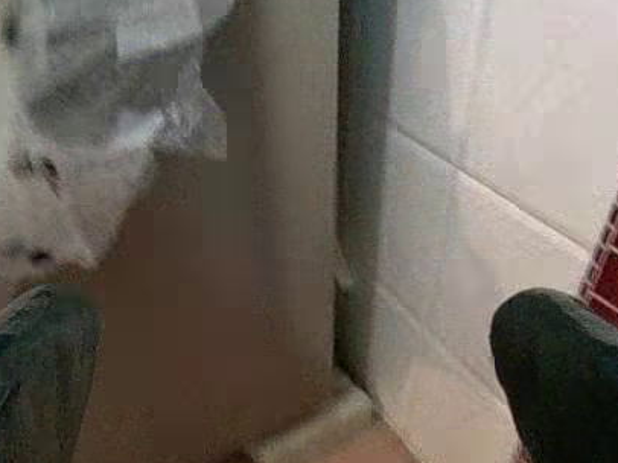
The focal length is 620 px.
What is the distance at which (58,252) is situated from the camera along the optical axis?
1.472 ft

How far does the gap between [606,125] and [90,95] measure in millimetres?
348

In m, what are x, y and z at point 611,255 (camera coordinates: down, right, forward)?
(0.018, 0.213, 0.456)

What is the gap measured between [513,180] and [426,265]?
17.4cm

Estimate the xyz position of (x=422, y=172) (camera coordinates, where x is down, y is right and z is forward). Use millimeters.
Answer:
(-58, 111, 633)

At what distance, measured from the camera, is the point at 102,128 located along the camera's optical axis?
0.409 m

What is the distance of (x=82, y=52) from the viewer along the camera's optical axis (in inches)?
14.59

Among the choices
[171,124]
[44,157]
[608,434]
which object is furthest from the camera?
[171,124]

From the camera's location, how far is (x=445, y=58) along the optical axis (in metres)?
0.560

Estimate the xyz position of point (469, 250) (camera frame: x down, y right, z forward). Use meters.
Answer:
(0.019, 0.153, 0.608)

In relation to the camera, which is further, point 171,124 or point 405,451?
point 405,451

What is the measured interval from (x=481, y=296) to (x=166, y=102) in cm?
35.4

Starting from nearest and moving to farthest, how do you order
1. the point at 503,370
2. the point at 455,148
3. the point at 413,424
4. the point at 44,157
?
the point at 503,370 → the point at 44,157 → the point at 455,148 → the point at 413,424

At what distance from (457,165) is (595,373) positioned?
52.4cm

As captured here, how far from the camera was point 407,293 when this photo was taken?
2.406 feet

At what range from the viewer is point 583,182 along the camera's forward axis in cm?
47.3

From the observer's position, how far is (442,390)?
0.748 m

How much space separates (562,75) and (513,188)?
10.2 centimetres

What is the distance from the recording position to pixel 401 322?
77.0cm

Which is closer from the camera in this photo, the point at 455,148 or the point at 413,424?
the point at 455,148

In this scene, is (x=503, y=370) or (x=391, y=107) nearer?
(x=503, y=370)

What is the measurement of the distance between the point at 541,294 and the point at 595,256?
40.8 centimetres

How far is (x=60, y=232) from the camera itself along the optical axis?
0.432 meters
